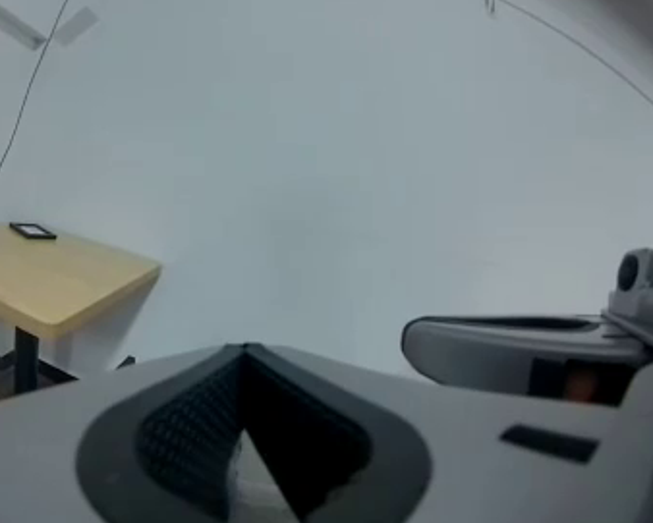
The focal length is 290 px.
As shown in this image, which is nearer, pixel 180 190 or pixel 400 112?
pixel 180 190

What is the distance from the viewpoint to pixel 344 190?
94.0cm

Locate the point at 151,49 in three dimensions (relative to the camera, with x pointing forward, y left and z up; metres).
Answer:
(0.705, 0.567, 0.733)

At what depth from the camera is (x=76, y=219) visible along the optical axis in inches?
30.29

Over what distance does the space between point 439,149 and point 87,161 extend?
124.2 cm

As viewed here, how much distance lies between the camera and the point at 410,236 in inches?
39.89

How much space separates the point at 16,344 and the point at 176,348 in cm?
52.8

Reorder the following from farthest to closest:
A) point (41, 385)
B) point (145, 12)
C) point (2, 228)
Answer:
point (41, 385) → point (145, 12) → point (2, 228)

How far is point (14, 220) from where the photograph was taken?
0.697m

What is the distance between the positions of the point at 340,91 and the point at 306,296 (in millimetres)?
691

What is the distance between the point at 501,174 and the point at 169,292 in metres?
1.273

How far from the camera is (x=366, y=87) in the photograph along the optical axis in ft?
2.921

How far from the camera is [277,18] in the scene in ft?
2.556

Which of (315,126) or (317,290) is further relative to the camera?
(317,290)

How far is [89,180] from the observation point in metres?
0.753

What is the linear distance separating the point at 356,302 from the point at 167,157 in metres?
0.802

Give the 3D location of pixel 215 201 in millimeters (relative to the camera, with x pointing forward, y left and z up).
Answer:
(869, 351, 189)

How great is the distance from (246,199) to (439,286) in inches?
28.96

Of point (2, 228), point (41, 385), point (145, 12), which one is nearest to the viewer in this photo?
point (2, 228)

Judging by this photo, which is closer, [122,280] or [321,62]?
[122,280]

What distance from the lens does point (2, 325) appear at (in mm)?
718

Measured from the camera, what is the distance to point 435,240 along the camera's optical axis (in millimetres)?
1035

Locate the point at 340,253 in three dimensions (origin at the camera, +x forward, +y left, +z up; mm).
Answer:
(978, -48, 25)
